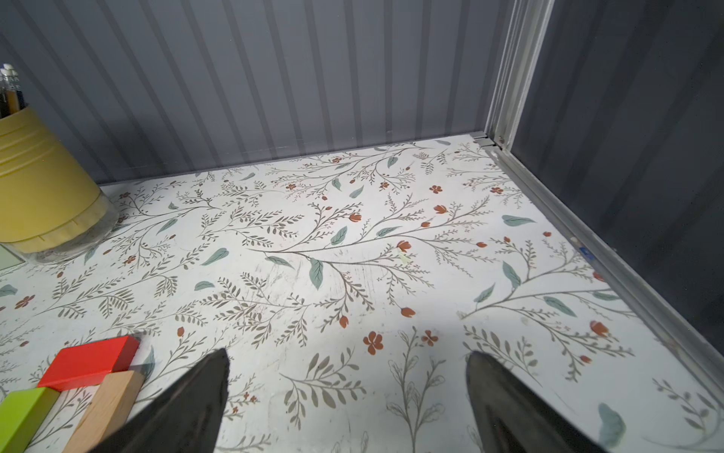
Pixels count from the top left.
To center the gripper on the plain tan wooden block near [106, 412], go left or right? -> left
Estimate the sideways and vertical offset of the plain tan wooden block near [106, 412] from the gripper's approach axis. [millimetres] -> left by 177mm, down by 108mm
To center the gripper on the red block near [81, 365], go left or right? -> left
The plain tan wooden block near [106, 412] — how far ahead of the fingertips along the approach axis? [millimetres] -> ~42mm
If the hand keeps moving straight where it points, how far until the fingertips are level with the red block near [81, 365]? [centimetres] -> ~7.3cm
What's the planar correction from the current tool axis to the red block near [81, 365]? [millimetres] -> left by 224mm, down by 104mm
